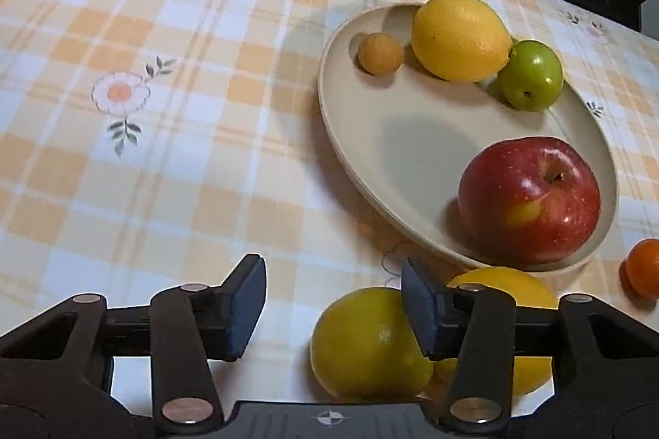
Q: Turn this picture through a half turn: is the green fruit at (531,78) then on the left or right of it?
A: left
Q: I want a half-size crop that excludes the yellow lemon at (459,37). Which half do I discard, right or left?
A: right
Q: Holding which one near the lens would let the robot see less of the scene, the yellow lemon or the small brown fruit at (379,55)?
A: the yellow lemon
Q: To blur out the green fruit at (531,78) for privacy, which half of the image can stay sharp, left or right?
A: left
Q: Which item needs a wide doorway for the arm to carry it through, the yellow lemon or the small brown fruit at (379,55)?
A: the yellow lemon
